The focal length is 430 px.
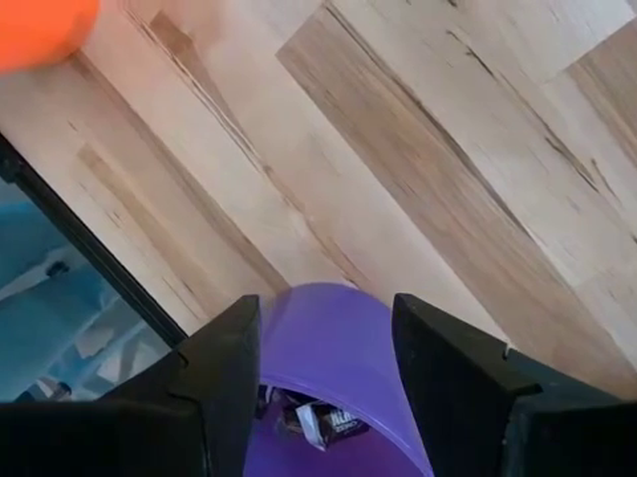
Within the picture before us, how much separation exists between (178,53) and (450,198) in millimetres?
174

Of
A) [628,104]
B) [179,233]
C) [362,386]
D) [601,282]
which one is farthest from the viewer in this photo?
[179,233]

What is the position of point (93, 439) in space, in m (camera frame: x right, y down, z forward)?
(-0.019, 0.017, 0.034)

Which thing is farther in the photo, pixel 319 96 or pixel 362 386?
pixel 319 96

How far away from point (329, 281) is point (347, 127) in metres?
0.096

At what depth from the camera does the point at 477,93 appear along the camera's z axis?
219 mm

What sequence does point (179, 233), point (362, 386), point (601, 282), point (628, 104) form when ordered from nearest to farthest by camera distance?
point (362, 386) → point (628, 104) → point (601, 282) → point (179, 233)

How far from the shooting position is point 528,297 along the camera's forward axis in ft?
0.821

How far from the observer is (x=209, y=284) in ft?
0.967

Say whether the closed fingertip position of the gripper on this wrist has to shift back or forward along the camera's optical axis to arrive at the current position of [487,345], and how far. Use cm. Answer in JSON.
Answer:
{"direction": "back", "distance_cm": 3.2}

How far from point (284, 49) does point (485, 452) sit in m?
0.215

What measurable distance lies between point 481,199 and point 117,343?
1.543 meters

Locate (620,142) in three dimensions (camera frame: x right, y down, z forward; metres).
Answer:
(0.144, -0.046, 0.214)

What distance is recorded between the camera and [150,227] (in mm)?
289

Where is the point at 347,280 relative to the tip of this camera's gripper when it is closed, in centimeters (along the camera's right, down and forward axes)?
(1.4, 0.7, 16.1)

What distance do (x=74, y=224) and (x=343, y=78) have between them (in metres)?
0.217

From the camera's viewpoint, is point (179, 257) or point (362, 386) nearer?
point (362, 386)

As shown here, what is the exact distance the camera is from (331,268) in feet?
0.888

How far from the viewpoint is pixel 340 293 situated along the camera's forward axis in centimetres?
26.2

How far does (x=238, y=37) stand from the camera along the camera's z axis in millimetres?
232

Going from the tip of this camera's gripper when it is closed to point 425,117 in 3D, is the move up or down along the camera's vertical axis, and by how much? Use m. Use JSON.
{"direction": "up", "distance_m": 0.082}

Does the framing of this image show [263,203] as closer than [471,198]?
No

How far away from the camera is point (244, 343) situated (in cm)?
8.2

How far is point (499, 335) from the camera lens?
0.262 m

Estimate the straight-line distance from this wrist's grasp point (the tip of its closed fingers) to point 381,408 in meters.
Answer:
0.078

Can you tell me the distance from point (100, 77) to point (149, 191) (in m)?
0.076

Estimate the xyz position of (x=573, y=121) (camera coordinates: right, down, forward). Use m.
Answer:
(0.123, -0.057, 0.214)
